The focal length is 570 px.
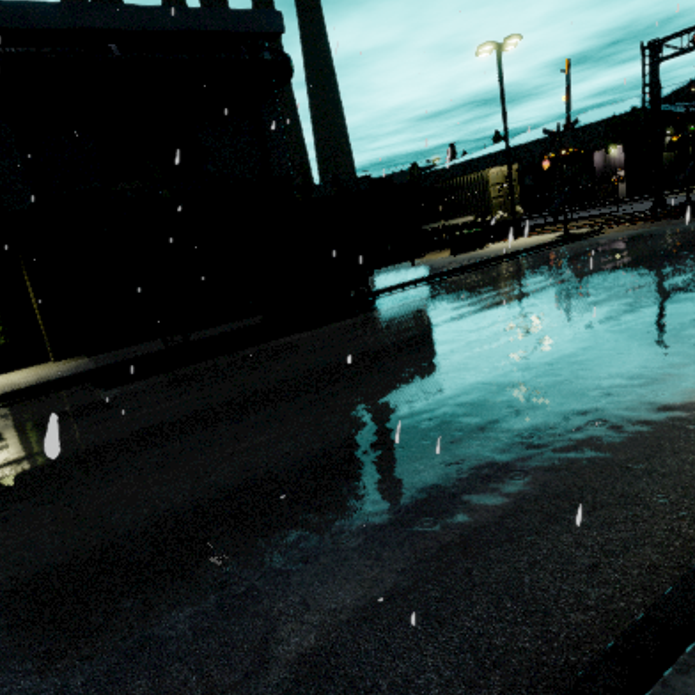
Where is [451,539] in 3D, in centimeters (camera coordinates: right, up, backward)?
(81, -154, -442)

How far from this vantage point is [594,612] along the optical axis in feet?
11.1

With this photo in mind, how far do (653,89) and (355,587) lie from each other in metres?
38.6

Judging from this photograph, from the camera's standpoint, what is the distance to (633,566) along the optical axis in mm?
3773

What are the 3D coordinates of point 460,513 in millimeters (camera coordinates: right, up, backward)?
(951, -1438, -4816)

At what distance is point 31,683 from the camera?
3.45 meters

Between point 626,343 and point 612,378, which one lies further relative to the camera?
point 626,343

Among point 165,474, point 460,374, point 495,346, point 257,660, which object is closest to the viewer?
point 257,660

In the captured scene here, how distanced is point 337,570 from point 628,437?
333cm

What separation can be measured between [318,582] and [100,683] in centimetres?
162

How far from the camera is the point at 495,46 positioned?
31460mm

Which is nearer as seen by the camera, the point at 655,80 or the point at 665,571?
the point at 665,571

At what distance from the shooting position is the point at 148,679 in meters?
3.34

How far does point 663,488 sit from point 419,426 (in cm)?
293

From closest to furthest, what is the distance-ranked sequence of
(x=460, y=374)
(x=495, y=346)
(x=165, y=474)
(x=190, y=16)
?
(x=165, y=474)
(x=460, y=374)
(x=495, y=346)
(x=190, y=16)

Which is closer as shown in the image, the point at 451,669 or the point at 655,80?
the point at 451,669

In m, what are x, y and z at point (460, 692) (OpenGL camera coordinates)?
(0.60, -1.86, -2.93)

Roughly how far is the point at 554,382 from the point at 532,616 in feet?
16.1

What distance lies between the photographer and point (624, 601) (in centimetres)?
345

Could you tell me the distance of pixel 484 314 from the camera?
1387 centimetres

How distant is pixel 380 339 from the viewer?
13.2 m

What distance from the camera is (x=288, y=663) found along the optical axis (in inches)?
130

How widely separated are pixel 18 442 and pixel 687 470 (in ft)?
33.6
